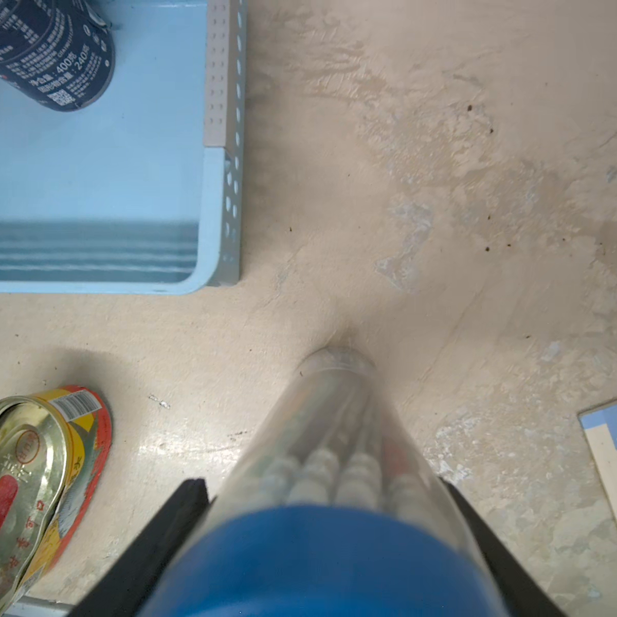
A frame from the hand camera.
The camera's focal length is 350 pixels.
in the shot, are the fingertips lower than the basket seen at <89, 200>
yes

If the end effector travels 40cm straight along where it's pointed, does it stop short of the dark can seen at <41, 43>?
no

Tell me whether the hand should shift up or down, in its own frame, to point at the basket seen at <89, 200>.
up

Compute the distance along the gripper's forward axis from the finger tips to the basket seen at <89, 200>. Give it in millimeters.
198

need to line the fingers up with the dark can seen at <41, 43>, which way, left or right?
left

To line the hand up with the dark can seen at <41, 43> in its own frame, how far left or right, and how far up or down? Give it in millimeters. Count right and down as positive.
[-169, -126]

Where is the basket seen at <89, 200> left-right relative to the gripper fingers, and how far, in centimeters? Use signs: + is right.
-17.2

